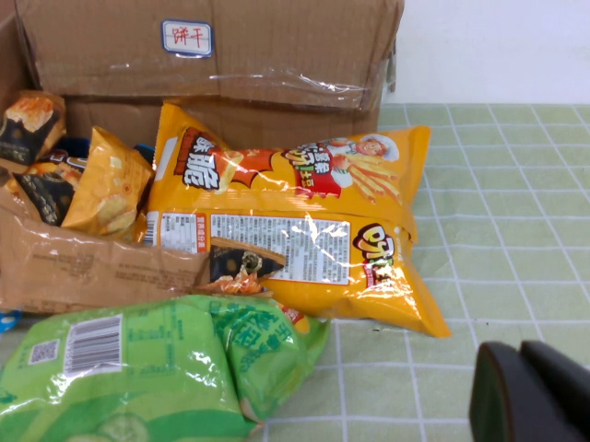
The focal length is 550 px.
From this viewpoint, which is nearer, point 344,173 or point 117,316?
point 117,316

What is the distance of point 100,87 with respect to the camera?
1.492 feet

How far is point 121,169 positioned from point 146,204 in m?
0.04

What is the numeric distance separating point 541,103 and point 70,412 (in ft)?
2.00

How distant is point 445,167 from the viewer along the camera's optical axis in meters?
0.57

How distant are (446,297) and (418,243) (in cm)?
6.4

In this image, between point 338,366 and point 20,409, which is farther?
point 338,366

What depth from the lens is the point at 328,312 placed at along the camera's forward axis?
393mm

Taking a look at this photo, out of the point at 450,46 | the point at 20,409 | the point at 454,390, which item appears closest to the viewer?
the point at 20,409

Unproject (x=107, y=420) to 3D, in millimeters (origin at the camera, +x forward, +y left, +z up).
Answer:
(292, 96, -97)

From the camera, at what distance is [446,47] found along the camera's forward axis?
62.2 centimetres

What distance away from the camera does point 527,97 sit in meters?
0.66

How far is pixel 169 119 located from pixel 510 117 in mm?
403

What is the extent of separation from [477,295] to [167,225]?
243 millimetres

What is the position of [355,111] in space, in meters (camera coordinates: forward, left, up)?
(0.458, -0.054, 0.103)

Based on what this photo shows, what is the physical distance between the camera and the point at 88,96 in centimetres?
46.2

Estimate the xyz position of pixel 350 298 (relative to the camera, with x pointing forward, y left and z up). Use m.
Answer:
(0.381, -0.042, -0.044)

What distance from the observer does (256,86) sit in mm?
442

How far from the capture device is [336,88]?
1.446 ft

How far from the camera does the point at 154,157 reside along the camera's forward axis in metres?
0.44

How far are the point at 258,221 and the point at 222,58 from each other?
136mm

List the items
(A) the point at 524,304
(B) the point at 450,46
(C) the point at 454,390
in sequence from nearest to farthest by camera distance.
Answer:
(C) the point at 454,390 < (A) the point at 524,304 < (B) the point at 450,46
